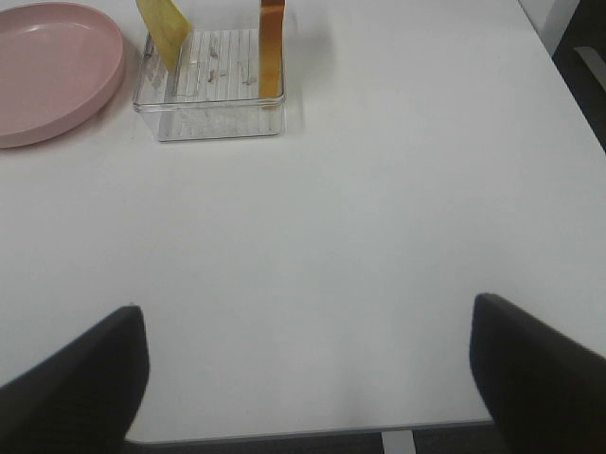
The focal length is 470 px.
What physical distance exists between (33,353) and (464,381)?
0.29m

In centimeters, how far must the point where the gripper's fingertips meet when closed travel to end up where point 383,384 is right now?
21.7

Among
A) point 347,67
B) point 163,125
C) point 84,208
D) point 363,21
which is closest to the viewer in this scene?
point 84,208

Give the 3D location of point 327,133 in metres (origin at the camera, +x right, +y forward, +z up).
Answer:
(0.022, 0.444, 0.072)

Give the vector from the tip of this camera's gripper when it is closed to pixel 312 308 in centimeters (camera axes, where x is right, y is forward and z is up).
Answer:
(0.7, 22.4, -4.0)

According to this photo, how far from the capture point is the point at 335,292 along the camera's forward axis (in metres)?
0.35

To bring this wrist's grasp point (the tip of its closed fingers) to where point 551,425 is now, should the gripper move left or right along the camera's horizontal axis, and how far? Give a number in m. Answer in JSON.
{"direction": "right", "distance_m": 0.045}

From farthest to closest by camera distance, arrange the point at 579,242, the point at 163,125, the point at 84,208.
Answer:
the point at 163,125 → the point at 84,208 → the point at 579,242

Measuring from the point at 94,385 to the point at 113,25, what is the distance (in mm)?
497

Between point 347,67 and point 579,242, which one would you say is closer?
point 579,242

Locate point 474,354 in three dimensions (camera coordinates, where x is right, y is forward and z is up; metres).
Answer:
(0.043, 0.119, -0.036)

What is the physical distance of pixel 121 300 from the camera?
35.2 centimetres

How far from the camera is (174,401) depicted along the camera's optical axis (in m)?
0.31

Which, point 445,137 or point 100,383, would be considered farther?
point 445,137

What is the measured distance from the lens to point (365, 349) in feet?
1.07

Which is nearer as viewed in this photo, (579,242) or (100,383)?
(100,383)

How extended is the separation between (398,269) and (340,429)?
12.2 cm

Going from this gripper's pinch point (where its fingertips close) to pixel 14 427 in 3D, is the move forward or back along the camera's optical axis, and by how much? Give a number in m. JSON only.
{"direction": "back", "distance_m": 0.051}

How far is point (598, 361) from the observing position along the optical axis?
0.278 ft

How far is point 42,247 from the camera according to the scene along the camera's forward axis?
0.38 meters

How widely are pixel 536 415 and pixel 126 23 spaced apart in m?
0.58

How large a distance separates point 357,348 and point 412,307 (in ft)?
0.17

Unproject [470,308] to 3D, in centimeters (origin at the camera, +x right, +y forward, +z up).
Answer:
(12.0, 34.1, -7.0)

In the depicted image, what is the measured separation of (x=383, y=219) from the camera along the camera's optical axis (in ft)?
1.27

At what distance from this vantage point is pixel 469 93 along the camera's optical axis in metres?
0.47

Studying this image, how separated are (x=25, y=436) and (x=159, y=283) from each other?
29.8 centimetres

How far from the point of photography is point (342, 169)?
0.42m
